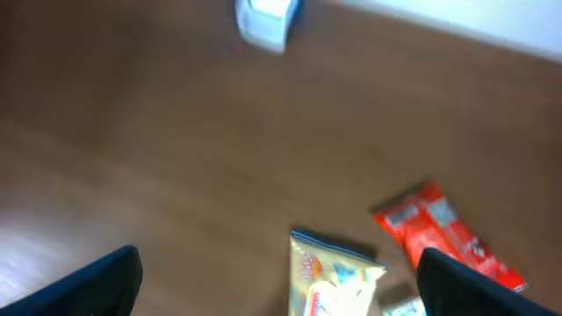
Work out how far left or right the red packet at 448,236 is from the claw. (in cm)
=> About 22.3 cm to the right.
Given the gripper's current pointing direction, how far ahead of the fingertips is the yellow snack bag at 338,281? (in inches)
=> Roughly 7.6 in.
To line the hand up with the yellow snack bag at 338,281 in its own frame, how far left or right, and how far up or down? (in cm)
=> You'd move 7.5 cm to the right and 22.4 cm down.
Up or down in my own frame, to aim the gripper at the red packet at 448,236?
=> In gripper coordinates, the vertical direction toward the red packet at 448,236 is down.
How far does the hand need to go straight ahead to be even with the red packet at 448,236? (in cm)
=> Something like 22.6 cm.
